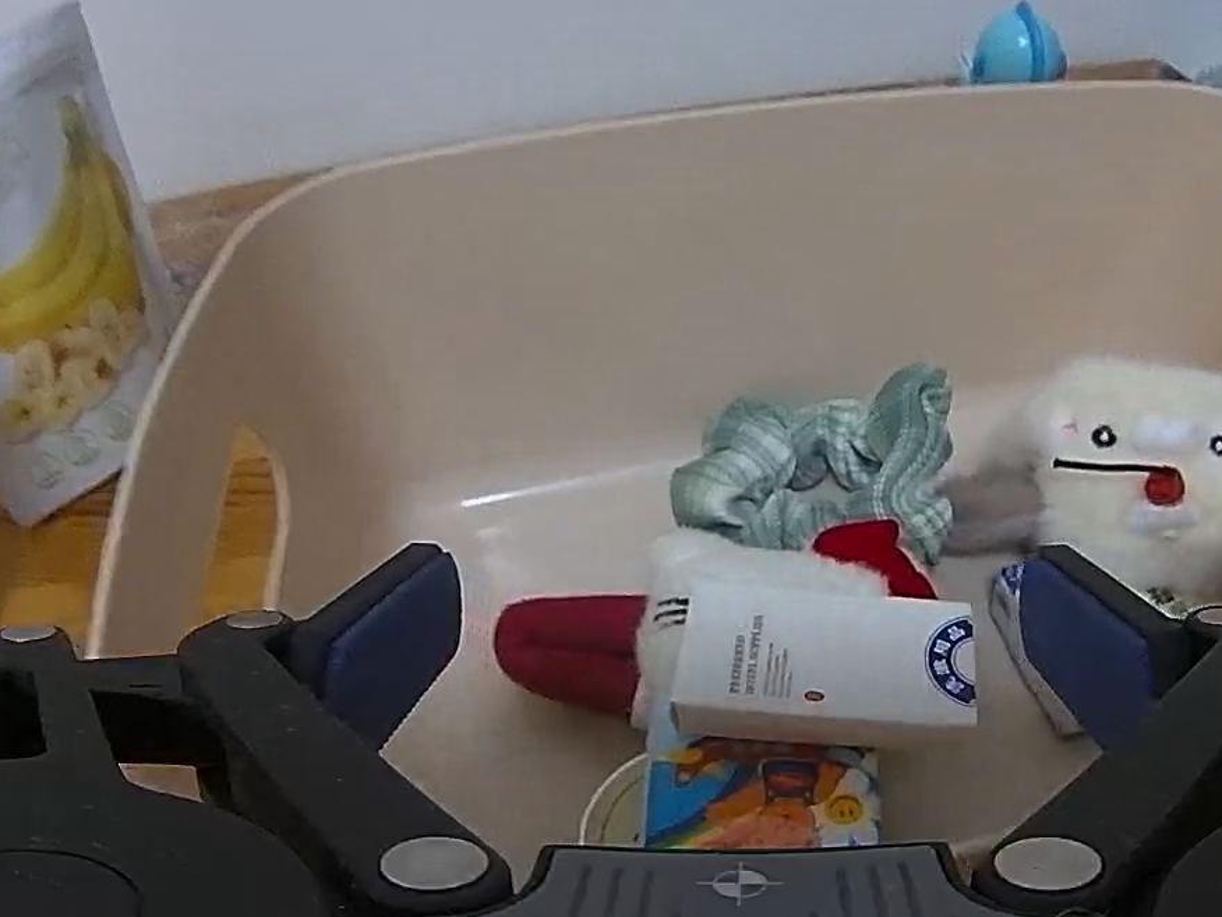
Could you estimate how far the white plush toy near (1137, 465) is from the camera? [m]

approximately 0.241 m

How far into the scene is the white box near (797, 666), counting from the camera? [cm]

approximately 20.3 cm

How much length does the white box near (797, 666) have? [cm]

approximately 6.1 cm

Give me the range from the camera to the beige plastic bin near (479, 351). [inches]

approximately 11.5 in

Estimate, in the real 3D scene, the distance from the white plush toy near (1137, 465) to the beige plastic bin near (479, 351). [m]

approximately 0.182 m

